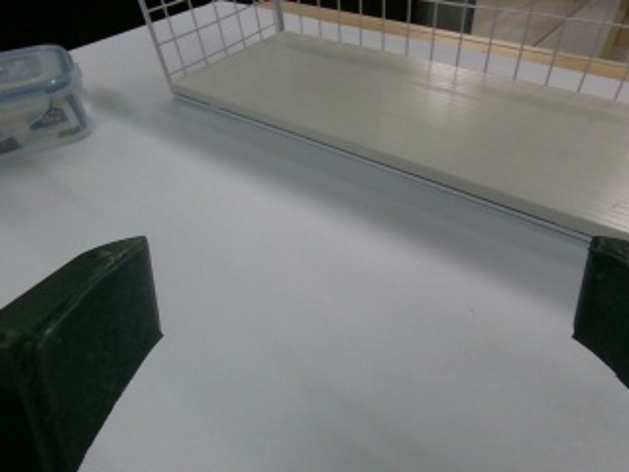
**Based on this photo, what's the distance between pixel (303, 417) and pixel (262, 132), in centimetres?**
Roughly 22.9 centimetres.

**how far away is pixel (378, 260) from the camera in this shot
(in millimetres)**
Roughly 226 millimetres.

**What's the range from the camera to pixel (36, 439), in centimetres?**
Roughly 5.7 centimetres.

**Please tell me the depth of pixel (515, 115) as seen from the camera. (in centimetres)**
Roughly 29.7 centimetres.

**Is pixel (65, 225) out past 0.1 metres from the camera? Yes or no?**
Yes.

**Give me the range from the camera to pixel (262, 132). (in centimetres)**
Roughly 33.6 centimetres.

